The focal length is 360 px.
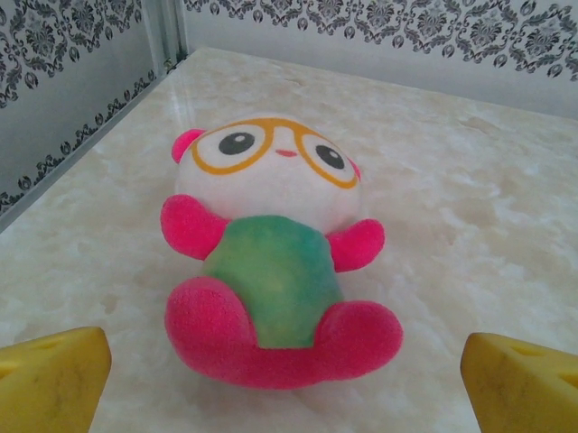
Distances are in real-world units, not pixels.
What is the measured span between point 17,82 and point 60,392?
1.137 feet

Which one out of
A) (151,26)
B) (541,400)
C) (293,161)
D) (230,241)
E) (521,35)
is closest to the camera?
(541,400)

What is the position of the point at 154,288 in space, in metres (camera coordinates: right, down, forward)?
(-0.087, 0.047, 0.240)

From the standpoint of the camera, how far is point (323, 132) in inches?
14.54

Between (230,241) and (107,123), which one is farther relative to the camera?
(107,123)

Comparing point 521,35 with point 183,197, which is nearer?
point 183,197

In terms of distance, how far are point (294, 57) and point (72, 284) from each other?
15.19 inches

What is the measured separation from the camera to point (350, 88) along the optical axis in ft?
1.416

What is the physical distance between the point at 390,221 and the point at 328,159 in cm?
9.7

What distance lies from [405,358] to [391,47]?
0.372 metres

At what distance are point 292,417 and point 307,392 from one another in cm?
1.6

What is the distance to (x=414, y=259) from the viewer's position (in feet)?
0.882

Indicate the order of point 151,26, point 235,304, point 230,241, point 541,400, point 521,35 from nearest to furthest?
point 541,400 < point 235,304 < point 230,241 < point 521,35 < point 151,26

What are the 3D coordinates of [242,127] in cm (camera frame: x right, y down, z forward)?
(-2.6, -6.0, 23.1)

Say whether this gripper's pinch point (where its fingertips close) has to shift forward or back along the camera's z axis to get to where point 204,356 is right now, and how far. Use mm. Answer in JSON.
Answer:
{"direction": "forward", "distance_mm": 54}

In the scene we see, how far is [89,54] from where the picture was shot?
0.387 meters

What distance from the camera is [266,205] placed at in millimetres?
203

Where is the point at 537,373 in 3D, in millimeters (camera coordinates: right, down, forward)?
(50, 30, 69)

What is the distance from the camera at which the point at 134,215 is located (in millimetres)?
281

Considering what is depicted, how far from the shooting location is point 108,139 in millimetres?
339

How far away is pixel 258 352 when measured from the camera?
0.538 ft

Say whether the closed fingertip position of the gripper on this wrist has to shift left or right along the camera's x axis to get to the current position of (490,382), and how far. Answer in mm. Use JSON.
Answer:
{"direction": "right", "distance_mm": 48}

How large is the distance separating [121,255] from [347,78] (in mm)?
344

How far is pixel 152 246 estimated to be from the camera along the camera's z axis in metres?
0.262

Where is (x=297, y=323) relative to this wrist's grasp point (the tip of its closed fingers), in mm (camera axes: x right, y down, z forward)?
(6, 15, 75)

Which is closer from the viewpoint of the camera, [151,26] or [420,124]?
[420,124]

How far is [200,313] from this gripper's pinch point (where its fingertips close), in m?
0.059
